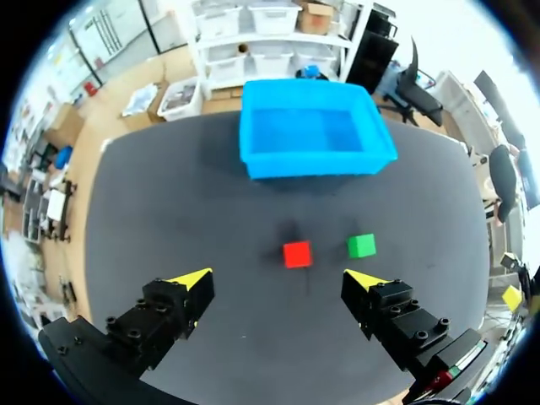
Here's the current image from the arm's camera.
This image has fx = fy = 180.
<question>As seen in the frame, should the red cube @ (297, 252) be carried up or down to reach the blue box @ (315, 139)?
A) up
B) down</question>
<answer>A) up</answer>
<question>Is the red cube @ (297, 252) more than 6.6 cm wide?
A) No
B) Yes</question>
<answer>A) No</answer>
